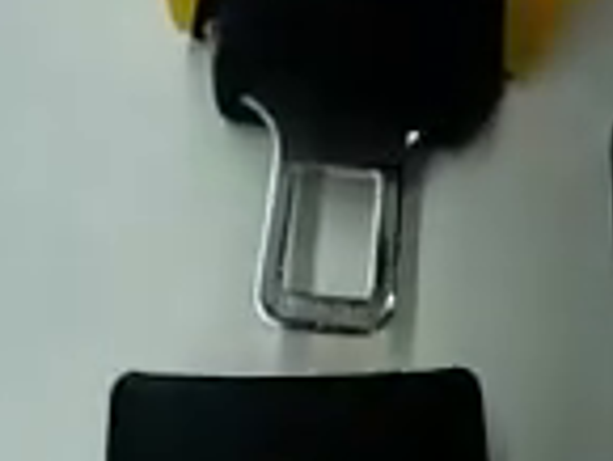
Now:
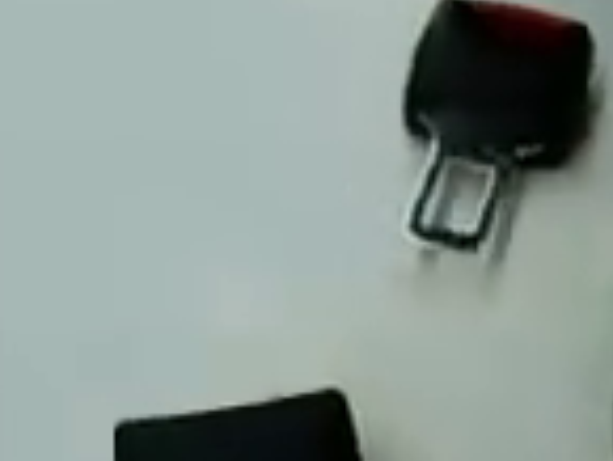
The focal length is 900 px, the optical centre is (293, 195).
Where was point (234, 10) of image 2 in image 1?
out of view
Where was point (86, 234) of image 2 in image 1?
out of view
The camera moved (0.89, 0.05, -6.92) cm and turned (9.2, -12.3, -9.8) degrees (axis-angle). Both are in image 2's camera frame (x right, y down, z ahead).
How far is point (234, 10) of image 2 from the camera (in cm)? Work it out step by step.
Match in image 1: out of view, so can't triangulate
Estimated depth ≈ 31.6 cm
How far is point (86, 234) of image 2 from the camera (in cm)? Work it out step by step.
Match in image 1: out of view, so can't triangulate
Estimated depth ≈ 25.5 cm
